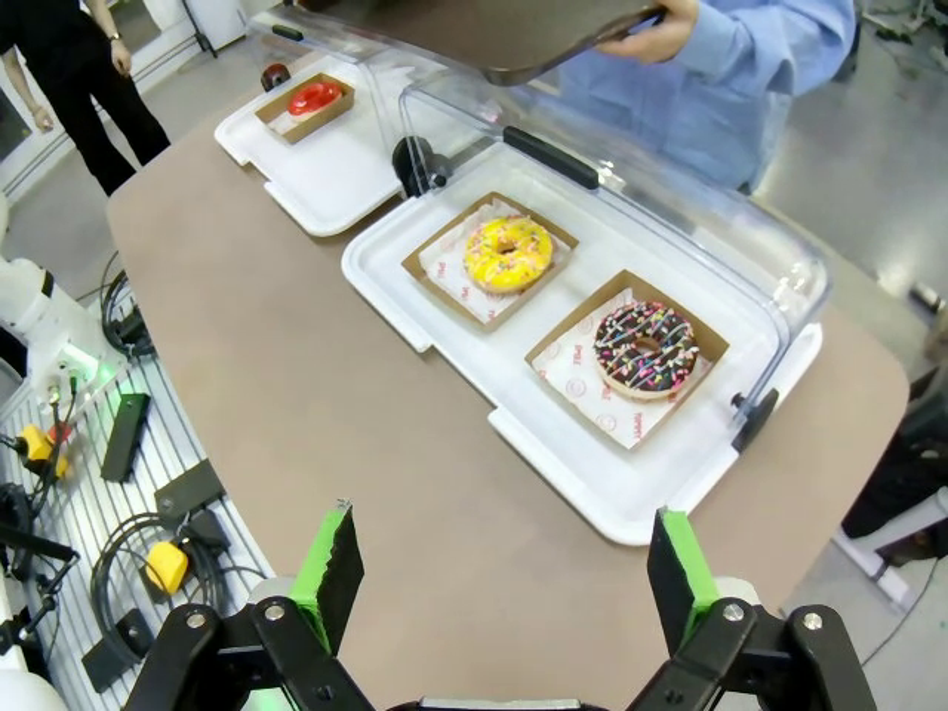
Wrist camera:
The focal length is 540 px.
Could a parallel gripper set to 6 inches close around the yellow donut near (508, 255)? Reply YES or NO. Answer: YES
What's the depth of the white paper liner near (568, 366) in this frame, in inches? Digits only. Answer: 19.6
